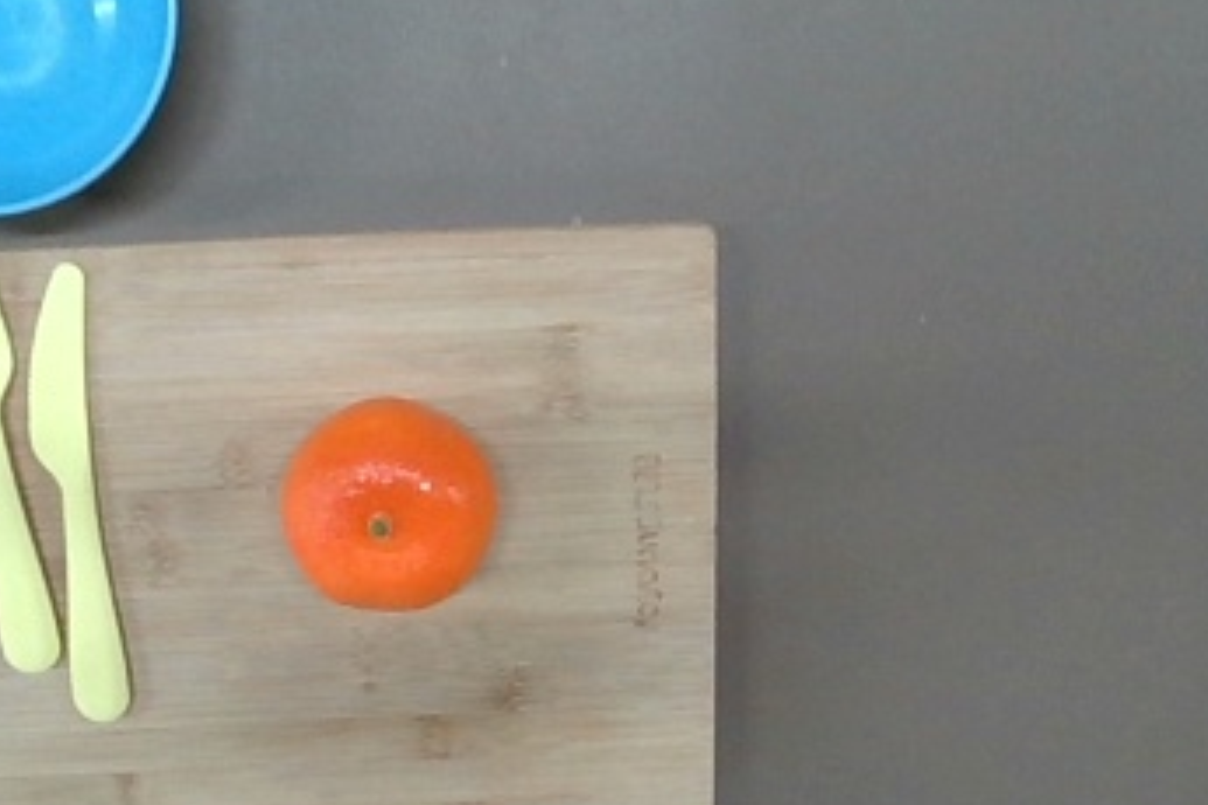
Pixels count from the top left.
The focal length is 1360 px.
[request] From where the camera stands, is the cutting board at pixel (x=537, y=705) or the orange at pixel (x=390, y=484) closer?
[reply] I'd say the orange.
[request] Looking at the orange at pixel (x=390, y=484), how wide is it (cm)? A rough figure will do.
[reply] The orange at pixel (x=390, y=484): about 7 centimetres.
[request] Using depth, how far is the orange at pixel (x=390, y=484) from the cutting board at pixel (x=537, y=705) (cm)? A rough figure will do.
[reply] My estimate is 13 centimetres.
